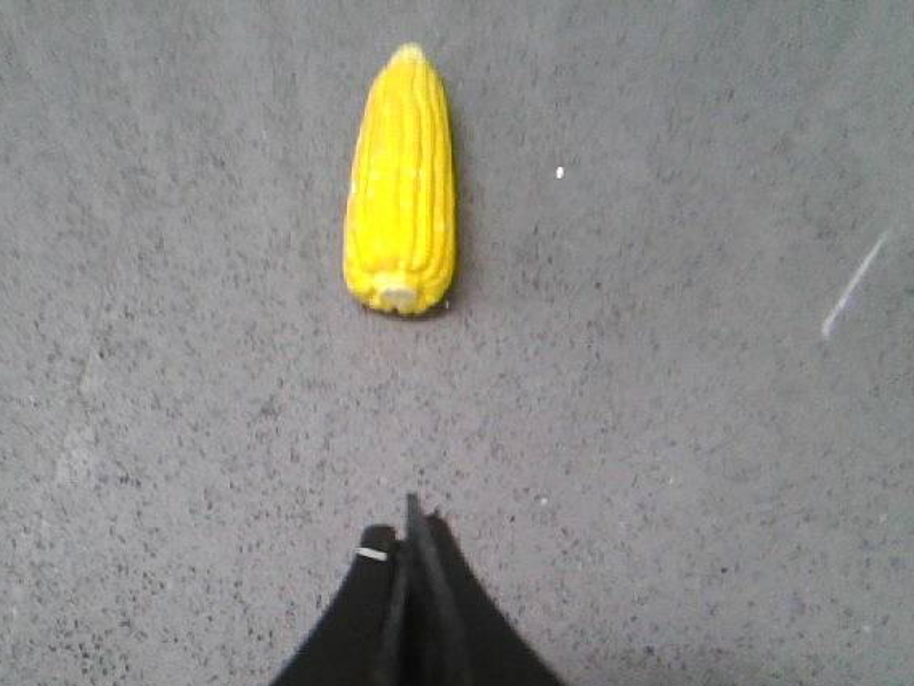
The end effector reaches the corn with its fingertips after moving 0.002 metres left, 0.002 metres up and 0.245 metres forward.
